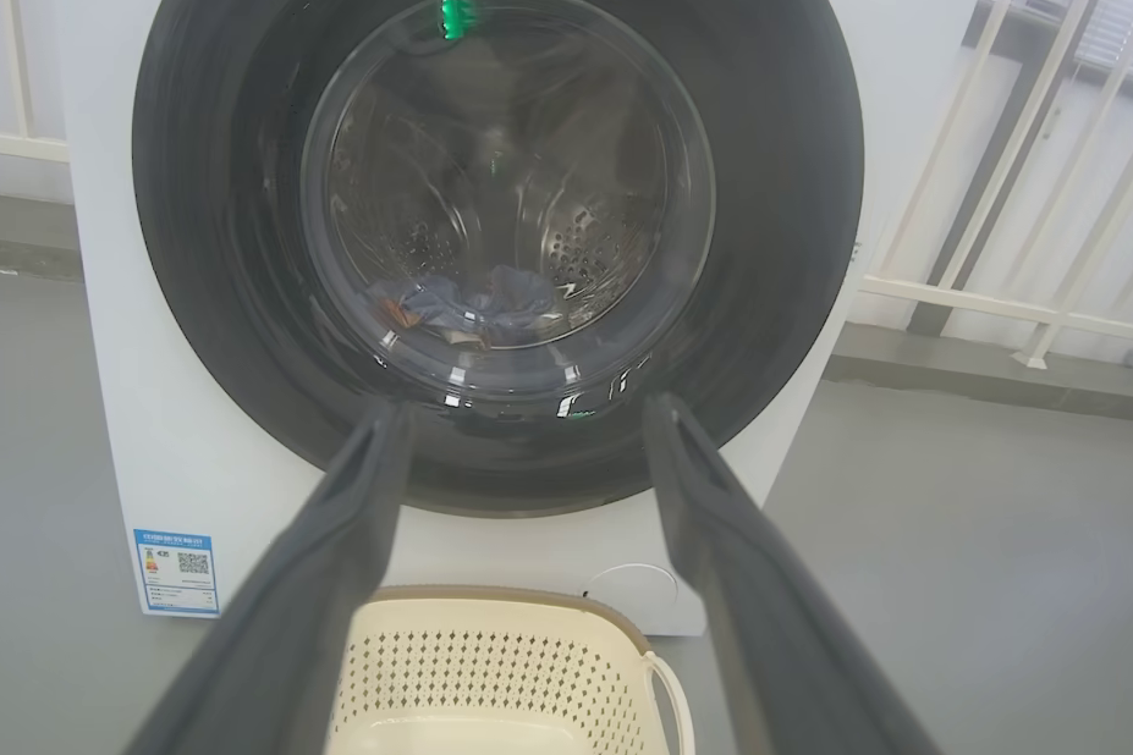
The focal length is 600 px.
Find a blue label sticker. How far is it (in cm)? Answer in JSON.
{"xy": [171, 552], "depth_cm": 53.2}
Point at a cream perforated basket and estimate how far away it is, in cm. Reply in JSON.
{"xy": [498, 671], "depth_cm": 56.1}
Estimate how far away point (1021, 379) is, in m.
1.516
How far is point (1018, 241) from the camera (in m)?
1.567
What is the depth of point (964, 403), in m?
1.471
